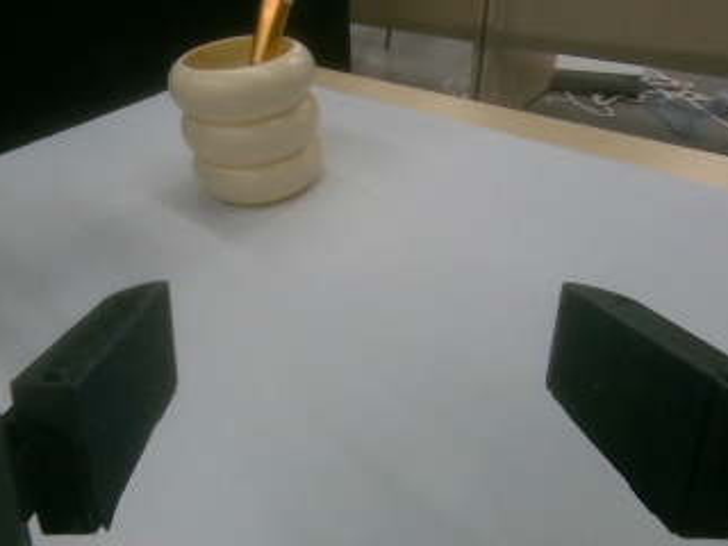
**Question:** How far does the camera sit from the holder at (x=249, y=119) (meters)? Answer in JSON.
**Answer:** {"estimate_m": 0.323}

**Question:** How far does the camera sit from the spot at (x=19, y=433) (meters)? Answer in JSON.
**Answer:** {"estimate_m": 0.060}

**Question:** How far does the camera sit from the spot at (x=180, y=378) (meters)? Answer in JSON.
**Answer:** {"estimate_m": 0.247}

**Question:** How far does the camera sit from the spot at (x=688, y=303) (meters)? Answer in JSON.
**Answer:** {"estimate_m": 0.277}

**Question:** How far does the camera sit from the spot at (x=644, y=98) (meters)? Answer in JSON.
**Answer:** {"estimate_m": 2.134}

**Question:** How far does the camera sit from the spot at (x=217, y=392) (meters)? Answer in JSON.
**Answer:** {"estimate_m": 0.239}

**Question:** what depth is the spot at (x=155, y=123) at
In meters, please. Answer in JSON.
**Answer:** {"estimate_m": 0.501}

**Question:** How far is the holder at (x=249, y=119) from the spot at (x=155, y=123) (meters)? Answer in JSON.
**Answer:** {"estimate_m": 0.235}

